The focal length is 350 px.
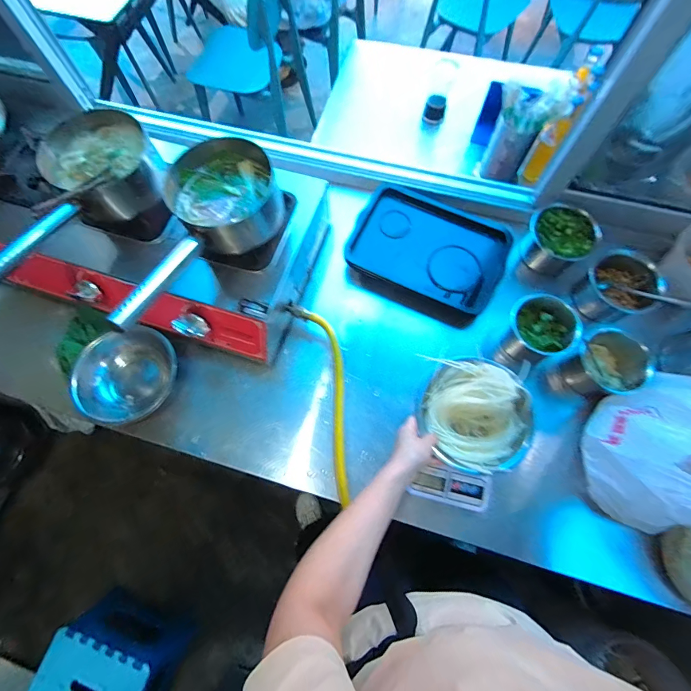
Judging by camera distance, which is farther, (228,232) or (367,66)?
(367,66)

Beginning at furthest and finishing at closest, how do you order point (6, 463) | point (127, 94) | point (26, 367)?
point (127, 94)
point (6, 463)
point (26, 367)

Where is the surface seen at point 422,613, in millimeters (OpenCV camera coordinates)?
(94, 326, 426)

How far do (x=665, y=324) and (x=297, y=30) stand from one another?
6.065 feet

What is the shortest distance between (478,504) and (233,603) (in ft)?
3.563

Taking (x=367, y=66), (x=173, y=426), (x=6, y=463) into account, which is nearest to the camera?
(x=173, y=426)

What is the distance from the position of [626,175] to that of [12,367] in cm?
148.5

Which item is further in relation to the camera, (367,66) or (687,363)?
(367,66)

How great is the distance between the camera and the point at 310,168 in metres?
0.826

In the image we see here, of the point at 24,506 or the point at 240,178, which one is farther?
the point at 24,506

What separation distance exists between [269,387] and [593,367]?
2.006 ft

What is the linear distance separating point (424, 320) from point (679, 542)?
21.22 inches

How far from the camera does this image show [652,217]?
696mm

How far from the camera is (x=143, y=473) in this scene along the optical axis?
1.337 meters

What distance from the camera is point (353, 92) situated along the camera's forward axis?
108.7cm

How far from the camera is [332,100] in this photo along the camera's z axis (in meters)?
1.114

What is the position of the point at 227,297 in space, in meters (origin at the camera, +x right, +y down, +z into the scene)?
(-0.211, -0.085, 0.625)

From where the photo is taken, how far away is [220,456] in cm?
65.0

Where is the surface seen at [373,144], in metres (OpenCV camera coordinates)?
(0.086, -0.627, 1.089)

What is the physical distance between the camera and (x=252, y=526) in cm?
128.5

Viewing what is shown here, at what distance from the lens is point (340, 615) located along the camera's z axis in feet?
1.146

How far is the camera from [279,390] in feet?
2.304

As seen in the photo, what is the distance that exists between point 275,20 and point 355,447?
175.1cm
